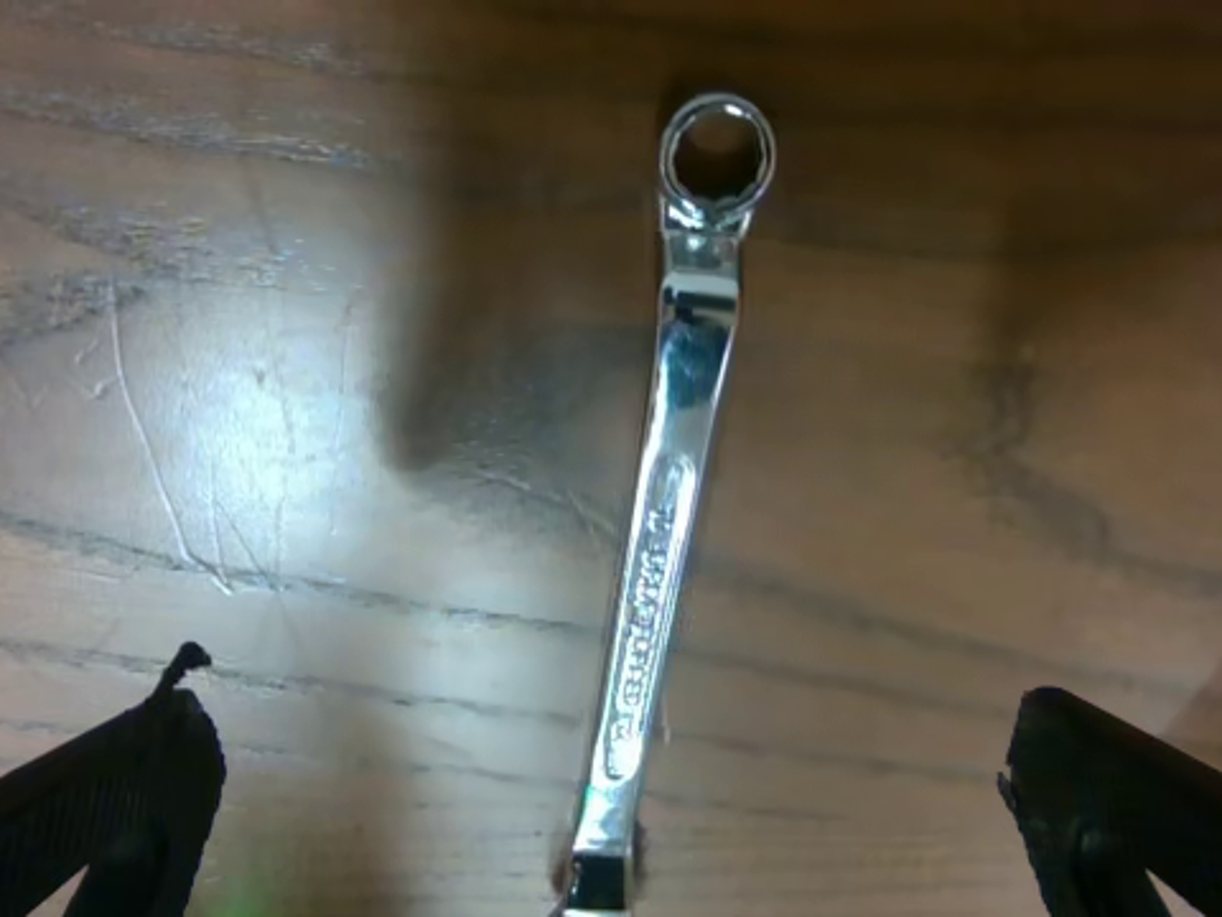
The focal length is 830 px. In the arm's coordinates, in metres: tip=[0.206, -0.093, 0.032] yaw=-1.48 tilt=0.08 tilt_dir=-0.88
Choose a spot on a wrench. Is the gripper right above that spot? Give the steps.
Wrench: at (665, 485)
Spot straight below the gripper: (589, 557)
Gap right in the picture ≈ 0.011 m
Gap up in the picture ≈ 0.019 m
Picture right, in the arm's axes = (cos(yaw), sin(yaw)) = (cos(-1.48), sin(-1.48)) = (0.091, -0.996)
Picture up, in the arm's axes = (-sin(yaw), cos(yaw)) = (0.996, 0.091)
Move = gap right × picture right + gap up × picture up = 0.011 × (0.091, -0.996) + 0.019 × (0.996, 0.091) = (0.020, -0.009) m
New position = tip + move = (0.206, -0.093) + (0.020, -0.009) = (0.226, -0.102) m
Distance to move = √(0.020² + (-0.009)²) = 0.022 m
Lined up (within 0.02 m)? 0.022 ≥ 0.02, so no
